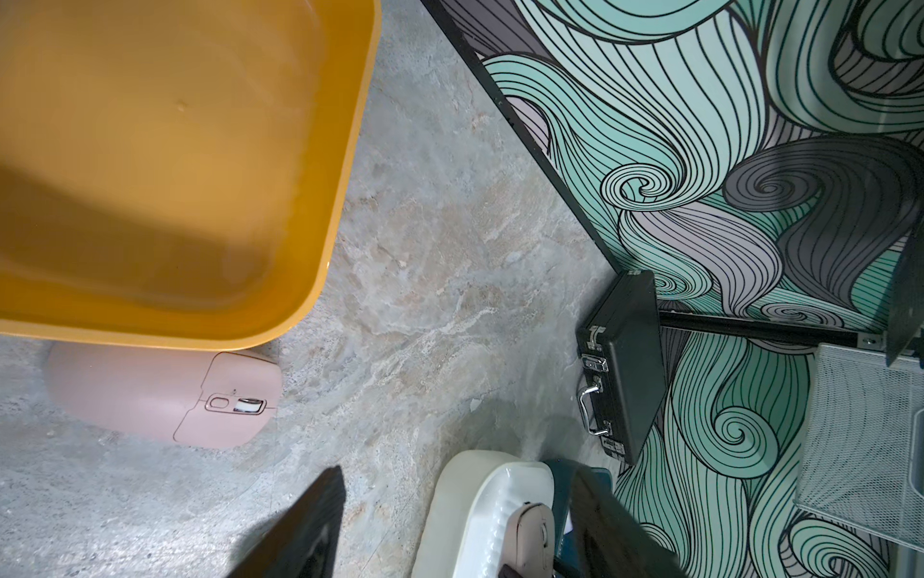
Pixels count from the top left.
Please state the horizontal and vertical adjustment that aligns the gripper's axis with the yellow tub at (181,113). Reply in plain English.
=> 0.164 meters to the left and 0.092 meters up, then it's aligned.
What's the remaining forward stroke to the yellow tub at (181,113)? Reply in plain English.
=> About 0.156 meters.
